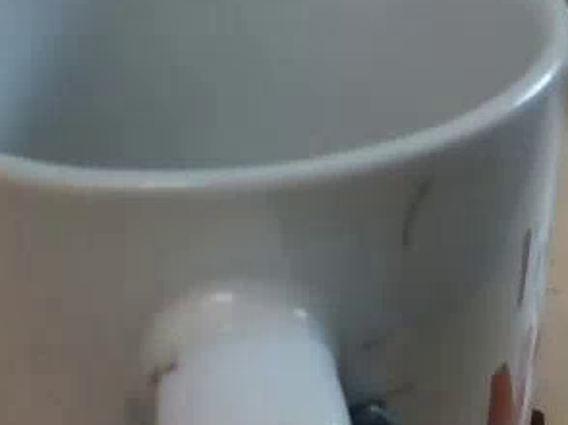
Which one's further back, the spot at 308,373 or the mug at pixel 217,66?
Measured from the camera, the farther of the spot at 308,373 and the mug at pixel 217,66 is the mug at pixel 217,66.

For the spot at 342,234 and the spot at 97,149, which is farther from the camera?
Of the spot at 342,234 and the spot at 97,149, the one with the larger depth is the spot at 97,149.

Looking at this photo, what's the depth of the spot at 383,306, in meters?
The range from the camera to the spot at 383,306 is 0.121m.

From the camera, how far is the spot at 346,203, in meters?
The camera sees the spot at 346,203 at a depth of 0.112m.

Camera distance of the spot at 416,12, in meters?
The camera is separated from the spot at 416,12 by 0.163m.

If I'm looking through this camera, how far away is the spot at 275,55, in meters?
Judging by eye, the spot at 275,55 is 0.174m from the camera.

